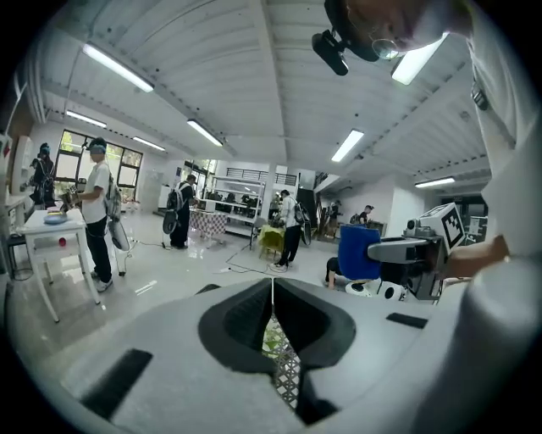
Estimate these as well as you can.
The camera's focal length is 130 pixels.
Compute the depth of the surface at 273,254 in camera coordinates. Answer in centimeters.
300
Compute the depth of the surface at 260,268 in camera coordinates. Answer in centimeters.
221
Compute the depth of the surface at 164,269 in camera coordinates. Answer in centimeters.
146
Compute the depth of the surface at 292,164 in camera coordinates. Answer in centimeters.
417
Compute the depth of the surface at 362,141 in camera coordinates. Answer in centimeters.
215
